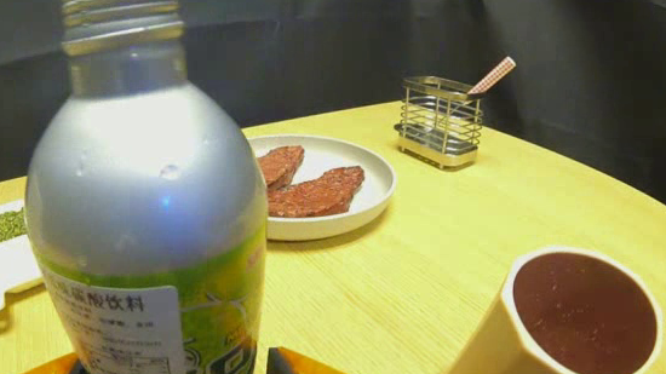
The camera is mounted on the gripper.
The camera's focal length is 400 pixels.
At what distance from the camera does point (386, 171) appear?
15.1 in
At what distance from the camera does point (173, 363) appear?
3.2 in
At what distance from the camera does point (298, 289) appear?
9.9 in
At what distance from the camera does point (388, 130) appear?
23.0 in
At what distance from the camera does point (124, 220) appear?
2.5 in
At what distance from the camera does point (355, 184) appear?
14.3 in
